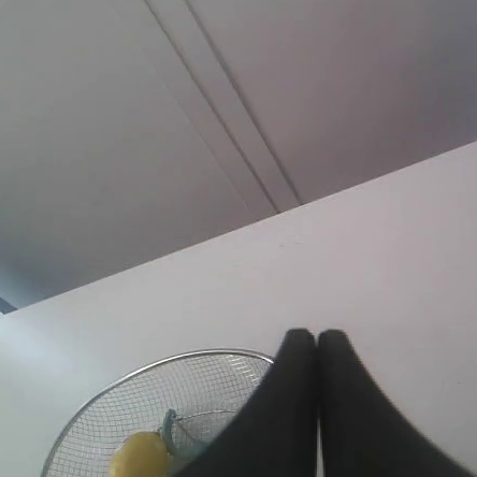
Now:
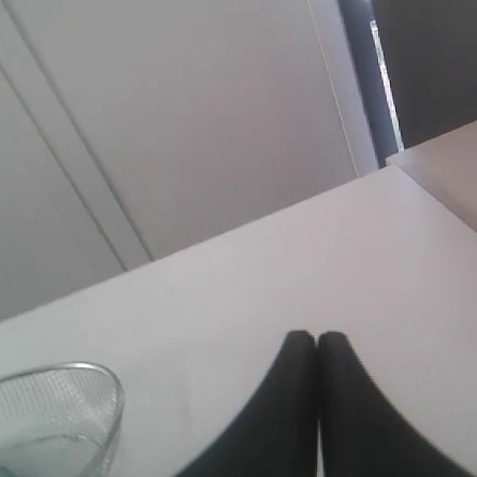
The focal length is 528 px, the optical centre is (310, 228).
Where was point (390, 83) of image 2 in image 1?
out of view
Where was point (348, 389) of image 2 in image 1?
on the gripper
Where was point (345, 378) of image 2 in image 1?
on the gripper
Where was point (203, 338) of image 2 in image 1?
[366, 325]
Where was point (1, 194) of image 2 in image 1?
[138, 110]
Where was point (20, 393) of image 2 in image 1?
[203, 367]
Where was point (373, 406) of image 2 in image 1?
on the gripper
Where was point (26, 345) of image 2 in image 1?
[191, 295]
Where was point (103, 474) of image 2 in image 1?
hidden
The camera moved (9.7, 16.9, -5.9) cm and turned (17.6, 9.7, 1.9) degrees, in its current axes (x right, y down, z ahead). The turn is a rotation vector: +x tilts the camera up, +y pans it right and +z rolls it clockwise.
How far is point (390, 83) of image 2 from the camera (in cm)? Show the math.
Same point in image 1: out of view, so can't triangulate
Depth ≈ 105.8 cm
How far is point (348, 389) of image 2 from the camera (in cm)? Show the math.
Same point in image 1: it moves with the camera, so can't triangulate
Depth ≈ 8.5 cm
